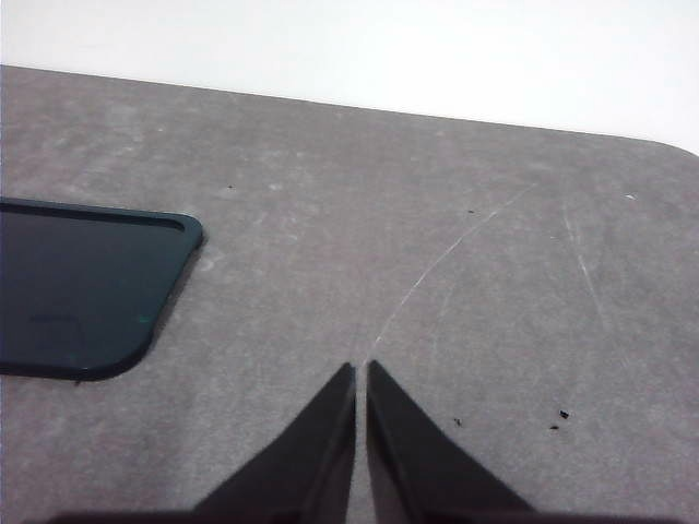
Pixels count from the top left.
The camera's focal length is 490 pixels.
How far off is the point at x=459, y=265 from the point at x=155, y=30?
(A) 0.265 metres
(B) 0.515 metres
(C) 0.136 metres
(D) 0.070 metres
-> B
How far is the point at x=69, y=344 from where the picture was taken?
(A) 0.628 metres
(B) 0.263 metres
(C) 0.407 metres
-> B
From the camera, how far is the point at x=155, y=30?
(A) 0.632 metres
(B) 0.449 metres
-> A
